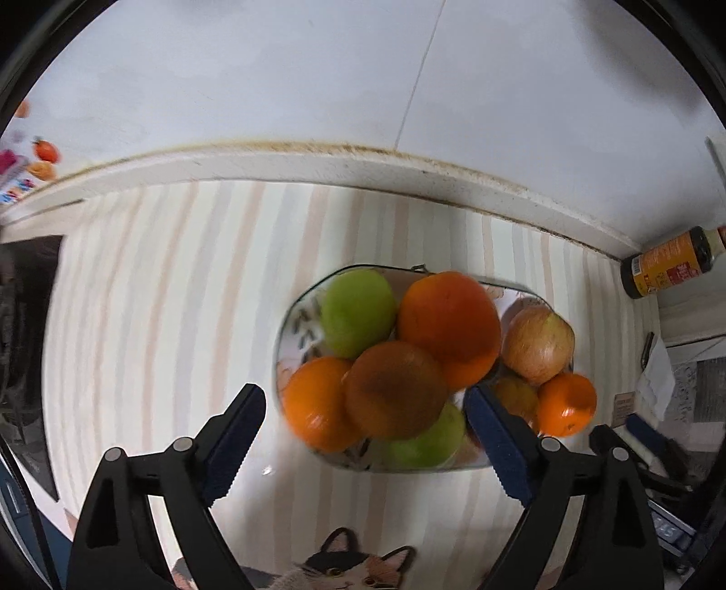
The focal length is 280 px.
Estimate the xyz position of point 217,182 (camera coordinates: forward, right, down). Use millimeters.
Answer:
(245, -157, -135)

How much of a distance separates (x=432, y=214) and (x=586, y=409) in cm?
23.5

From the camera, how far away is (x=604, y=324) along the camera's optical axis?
0.272m

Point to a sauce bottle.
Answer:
(667, 263)

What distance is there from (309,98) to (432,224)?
0.541 feet

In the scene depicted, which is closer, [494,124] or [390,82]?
[390,82]

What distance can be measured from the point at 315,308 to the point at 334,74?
0.585 feet

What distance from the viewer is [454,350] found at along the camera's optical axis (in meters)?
0.162

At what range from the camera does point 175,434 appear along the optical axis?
0.633 ft

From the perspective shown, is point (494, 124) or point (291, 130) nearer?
point (494, 124)

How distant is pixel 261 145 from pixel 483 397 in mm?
259

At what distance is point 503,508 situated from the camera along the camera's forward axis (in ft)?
0.693

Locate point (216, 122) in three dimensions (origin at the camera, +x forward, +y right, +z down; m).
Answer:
(0.180, -0.132, -0.164)

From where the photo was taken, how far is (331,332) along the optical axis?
0.592 feet

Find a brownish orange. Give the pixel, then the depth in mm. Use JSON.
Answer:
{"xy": [394, 390], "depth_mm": 127}

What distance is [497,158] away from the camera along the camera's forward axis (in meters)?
0.208

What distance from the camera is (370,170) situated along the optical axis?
236 millimetres

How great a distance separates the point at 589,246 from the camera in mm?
299

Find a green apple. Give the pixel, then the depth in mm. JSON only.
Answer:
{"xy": [358, 311], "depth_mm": 175}

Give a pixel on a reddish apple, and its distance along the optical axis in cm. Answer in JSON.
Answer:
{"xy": [537, 343], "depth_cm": 18.7}

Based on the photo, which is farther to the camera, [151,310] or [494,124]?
[151,310]

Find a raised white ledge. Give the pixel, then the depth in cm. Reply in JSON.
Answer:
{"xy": [363, 164], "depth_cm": 22.8}

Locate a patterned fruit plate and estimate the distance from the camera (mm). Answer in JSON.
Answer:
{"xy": [290, 336], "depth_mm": 202}
